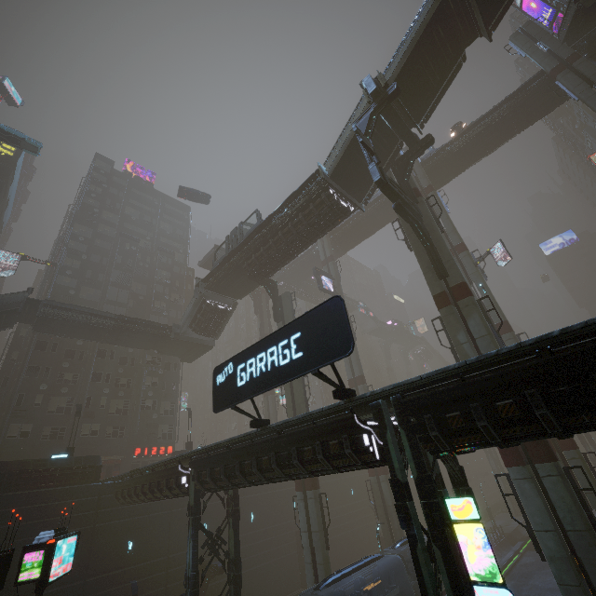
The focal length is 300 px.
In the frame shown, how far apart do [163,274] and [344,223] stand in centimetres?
3053

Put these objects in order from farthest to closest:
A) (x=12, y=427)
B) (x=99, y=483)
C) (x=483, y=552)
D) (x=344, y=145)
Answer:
(x=12, y=427)
(x=99, y=483)
(x=344, y=145)
(x=483, y=552)

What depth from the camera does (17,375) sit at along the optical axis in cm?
3419

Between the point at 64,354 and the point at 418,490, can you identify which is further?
the point at 64,354

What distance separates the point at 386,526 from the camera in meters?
28.2

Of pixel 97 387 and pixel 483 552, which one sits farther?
pixel 97 387

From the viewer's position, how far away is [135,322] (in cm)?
3272

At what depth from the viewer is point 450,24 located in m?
20.7

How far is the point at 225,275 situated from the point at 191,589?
2375cm

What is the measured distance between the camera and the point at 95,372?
36312 mm

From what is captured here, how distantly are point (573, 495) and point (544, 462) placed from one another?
4.71 feet

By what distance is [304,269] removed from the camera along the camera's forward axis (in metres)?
52.8

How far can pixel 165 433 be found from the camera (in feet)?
131

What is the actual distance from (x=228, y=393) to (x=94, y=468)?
21.4 m

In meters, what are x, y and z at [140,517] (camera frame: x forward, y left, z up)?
(25.11, 13.30, -18.48)

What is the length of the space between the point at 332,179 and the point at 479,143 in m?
24.7

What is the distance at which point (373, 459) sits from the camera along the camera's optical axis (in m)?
10.2

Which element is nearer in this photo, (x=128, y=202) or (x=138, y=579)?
(x=138, y=579)

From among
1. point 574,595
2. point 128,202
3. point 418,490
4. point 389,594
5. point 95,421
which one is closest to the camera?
point 418,490

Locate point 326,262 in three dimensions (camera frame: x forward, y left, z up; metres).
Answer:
(43.91, -4.18, 5.28)

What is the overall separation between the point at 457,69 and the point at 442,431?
27.0 metres

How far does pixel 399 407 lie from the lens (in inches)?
391

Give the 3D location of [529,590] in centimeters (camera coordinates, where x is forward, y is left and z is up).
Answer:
(2606, -2024, -2561)
